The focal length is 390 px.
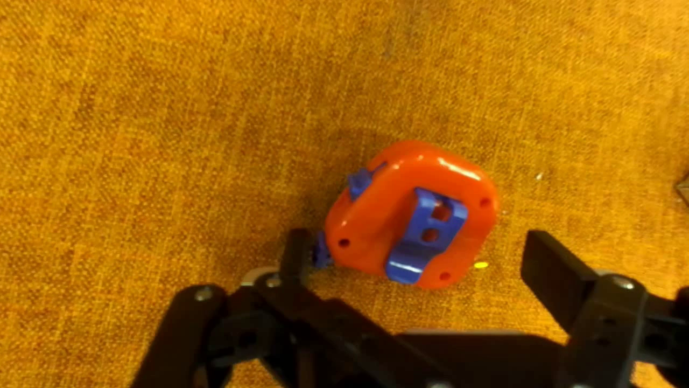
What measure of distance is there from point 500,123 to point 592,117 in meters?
0.053

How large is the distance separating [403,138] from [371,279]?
0.062 m

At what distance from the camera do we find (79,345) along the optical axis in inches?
5.56

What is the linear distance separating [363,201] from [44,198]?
0.111 m

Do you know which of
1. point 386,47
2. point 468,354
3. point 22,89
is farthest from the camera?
point 386,47

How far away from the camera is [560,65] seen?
0.191 meters

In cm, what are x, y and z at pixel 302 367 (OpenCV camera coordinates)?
(-1.0, 4.2, 9.7)

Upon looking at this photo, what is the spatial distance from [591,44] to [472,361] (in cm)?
18.2

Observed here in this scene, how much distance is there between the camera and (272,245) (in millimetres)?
157

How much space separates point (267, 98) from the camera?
157 millimetres

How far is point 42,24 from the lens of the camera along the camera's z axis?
0.138 metres

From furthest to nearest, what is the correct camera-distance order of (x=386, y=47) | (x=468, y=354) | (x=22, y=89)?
(x=386, y=47) > (x=22, y=89) > (x=468, y=354)

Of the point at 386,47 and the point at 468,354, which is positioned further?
the point at 386,47

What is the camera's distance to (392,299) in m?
0.170

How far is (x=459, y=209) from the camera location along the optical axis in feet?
0.447

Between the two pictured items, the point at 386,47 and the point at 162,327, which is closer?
the point at 162,327

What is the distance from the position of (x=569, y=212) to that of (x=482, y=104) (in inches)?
2.71

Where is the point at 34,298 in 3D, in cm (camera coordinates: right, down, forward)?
(-10.8, 3.6, 13.8)

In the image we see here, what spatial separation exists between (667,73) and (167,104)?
246 millimetres

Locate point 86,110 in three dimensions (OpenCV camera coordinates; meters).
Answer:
(-0.092, -0.030, 0.141)

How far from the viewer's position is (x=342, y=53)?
0.164 metres

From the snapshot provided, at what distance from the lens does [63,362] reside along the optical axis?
0.459ft

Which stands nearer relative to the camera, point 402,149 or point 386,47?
point 402,149
